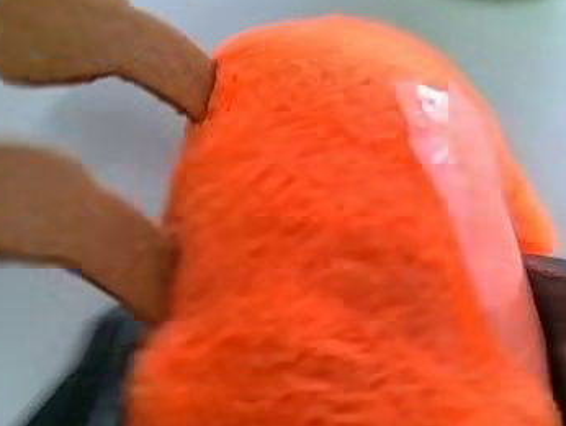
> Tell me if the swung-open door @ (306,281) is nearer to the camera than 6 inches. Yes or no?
swung-open door not found
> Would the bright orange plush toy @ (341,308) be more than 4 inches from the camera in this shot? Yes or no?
no
